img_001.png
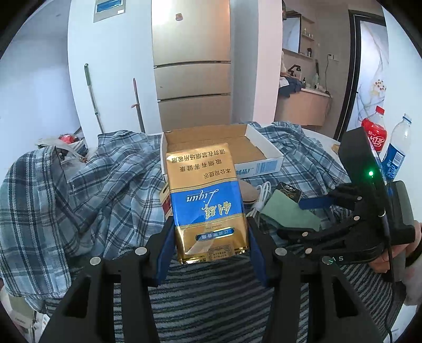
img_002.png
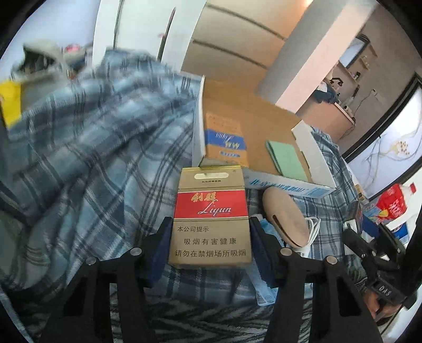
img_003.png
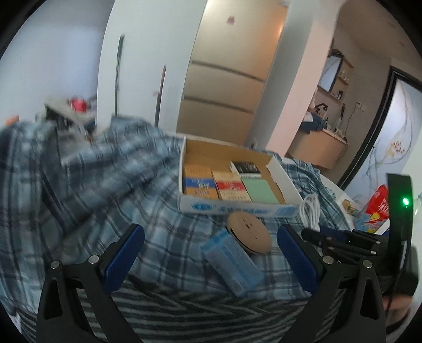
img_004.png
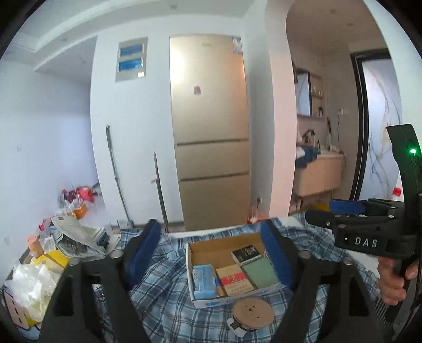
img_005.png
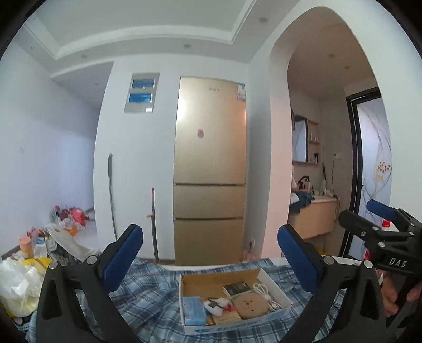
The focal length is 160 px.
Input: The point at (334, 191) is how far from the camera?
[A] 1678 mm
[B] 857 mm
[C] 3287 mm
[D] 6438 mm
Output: A
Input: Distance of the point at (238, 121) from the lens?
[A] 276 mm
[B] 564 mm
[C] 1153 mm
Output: C
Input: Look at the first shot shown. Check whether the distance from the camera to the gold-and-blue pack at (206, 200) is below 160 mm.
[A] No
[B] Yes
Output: B
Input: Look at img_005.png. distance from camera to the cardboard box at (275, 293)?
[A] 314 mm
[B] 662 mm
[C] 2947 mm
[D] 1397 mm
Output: A
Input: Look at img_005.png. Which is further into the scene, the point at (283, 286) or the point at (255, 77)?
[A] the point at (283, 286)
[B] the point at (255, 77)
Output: B
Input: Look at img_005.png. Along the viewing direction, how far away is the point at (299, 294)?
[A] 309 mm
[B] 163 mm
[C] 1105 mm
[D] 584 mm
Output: A
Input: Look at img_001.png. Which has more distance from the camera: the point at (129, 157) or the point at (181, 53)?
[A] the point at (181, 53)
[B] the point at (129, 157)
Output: A
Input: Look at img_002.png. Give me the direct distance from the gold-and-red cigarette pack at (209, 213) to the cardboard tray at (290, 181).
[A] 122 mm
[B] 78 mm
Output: A
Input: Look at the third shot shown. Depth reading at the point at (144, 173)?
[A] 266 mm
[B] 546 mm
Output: A
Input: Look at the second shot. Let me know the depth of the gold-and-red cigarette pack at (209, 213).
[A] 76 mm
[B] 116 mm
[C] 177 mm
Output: B
